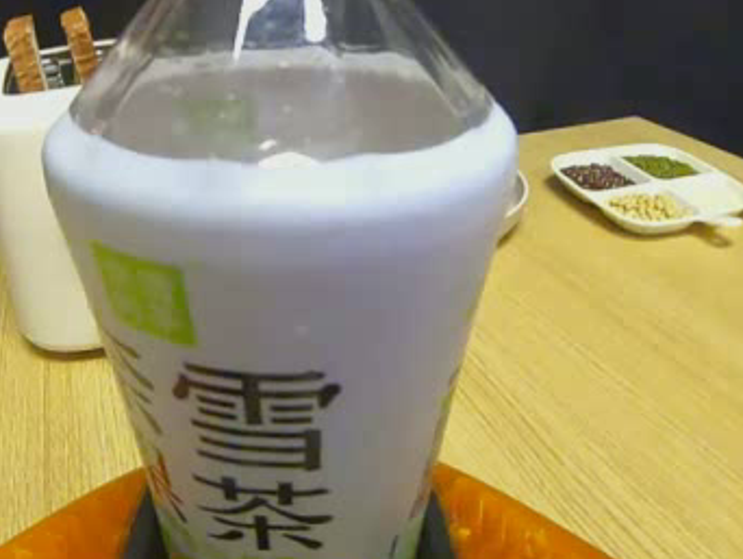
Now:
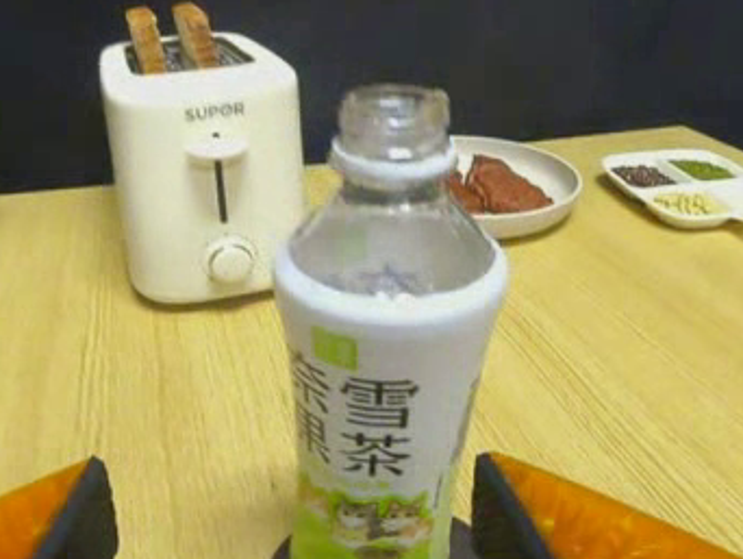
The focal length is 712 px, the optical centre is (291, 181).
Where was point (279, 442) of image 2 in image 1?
hidden
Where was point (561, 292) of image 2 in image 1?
[509, 320]
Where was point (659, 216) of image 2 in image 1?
[616, 222]
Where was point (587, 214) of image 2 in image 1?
[536, 223]
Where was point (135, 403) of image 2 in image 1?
[18, 470]
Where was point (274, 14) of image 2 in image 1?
hidden
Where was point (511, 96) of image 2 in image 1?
hidden
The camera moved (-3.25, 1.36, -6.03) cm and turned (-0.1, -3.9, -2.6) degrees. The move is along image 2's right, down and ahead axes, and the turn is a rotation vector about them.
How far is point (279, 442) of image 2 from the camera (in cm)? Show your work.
In image 1: hidden, so can't triangulate
Depth ≈ 33.3 cm
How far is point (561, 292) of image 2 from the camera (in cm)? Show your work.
In image 1: (509, 320)
Lens distortion: too large to triangulate
Depth ≈ 45.9 cm
